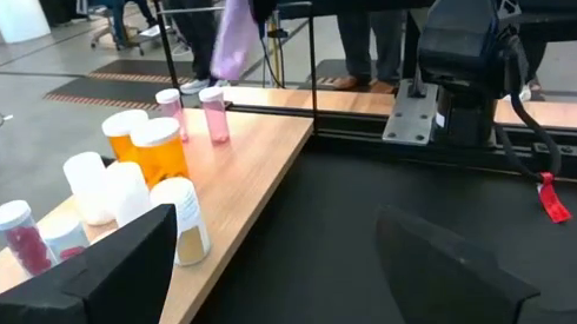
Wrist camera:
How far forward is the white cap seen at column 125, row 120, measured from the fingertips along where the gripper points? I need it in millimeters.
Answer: 268 mm
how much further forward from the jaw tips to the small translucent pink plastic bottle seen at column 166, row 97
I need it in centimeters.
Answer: 32.8 cm
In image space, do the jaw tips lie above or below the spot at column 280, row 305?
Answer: above
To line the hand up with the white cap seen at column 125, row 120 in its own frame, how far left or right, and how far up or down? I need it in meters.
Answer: 0.127 m to the left, 0.042 m down
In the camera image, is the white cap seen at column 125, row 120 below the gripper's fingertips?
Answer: no
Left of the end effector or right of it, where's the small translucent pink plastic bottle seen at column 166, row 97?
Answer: left
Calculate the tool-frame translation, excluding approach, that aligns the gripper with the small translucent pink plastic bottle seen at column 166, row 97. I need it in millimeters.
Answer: 97 mm to the left, 31 mm down
